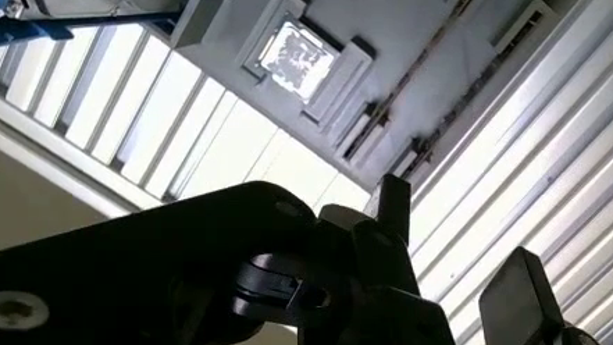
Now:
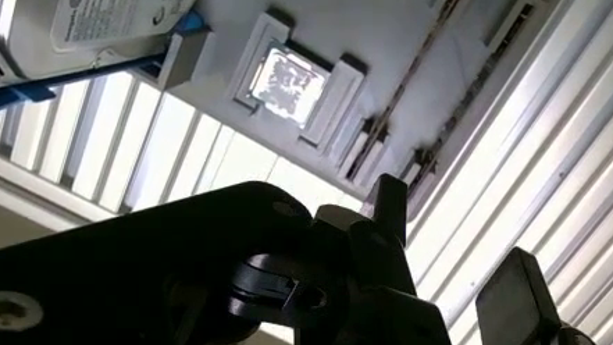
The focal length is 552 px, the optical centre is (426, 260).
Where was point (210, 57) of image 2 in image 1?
[223, 23]
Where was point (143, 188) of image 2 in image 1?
[139, 143]
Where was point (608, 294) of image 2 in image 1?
[580, 299]
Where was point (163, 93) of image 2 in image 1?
[171, 52]
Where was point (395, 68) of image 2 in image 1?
[402, 58]
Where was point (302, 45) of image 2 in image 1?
[315, 22]
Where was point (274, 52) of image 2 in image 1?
[288, 25]
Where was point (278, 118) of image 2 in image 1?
[283, 91]
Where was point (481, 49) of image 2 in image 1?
[488, 49]
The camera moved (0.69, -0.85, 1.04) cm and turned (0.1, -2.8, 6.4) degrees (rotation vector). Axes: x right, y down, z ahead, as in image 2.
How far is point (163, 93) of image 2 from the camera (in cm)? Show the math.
In image 1: (171, 52)
Lens distortion: small
Corrected for the turn = (171, 52) rotated by (-0.1, 2.8, -6.4) degrees = (182, 85)
Disparity in x = 182 − 163 = 19 px
Pixels from centre = 182 − 426 = -244 px
Depth = (focal length × move right − pixels from centre × move ahead) ÷ disparity = (552 × 0.69 − (-244) × 1.04) ÷ 19 = (380.88 − (-253.76)) ÷ 19 = 634.64 ÷ 19 = 33.4 cm
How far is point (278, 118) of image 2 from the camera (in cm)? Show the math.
In image 1: (283, 91)
Lens distortion: small
Corrected for the turn = (283, 91) rotated by (-0.1, 2.8, -6.4) degrees = (294, 109)
Disparity in x = 294 − 278 = 16 px
Pixels from centre = 294 − 426 = -132 px
Depth = (focal length × move right − pixels from centre × move ahead) ÷ disparity = (552 × 0.69 − (-132) × 1.04) ÷ 16 = (380.88 − (-137.28)) ÷ 16 = 518.16 ÷ 16 = 32.4 cm
